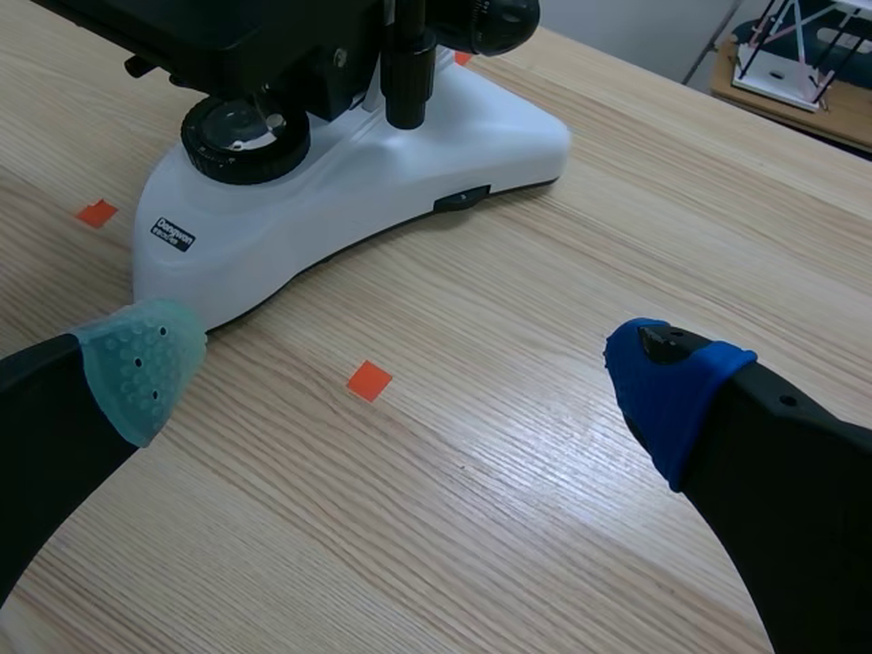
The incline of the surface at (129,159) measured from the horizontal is 0 deg.
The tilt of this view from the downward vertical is 30 deg.
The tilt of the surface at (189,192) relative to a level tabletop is 28 deg.
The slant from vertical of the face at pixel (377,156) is 58 deg.
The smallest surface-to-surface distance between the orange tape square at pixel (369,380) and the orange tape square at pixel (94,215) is 0.19 m.
